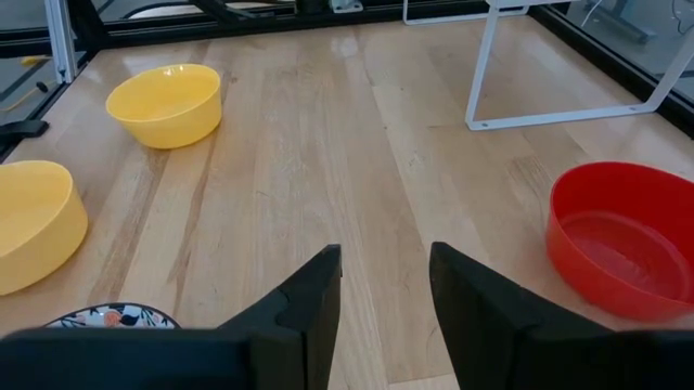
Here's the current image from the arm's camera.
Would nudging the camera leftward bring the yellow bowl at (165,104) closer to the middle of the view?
yes

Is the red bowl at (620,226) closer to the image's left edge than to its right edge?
no

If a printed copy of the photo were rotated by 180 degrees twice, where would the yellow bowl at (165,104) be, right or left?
left

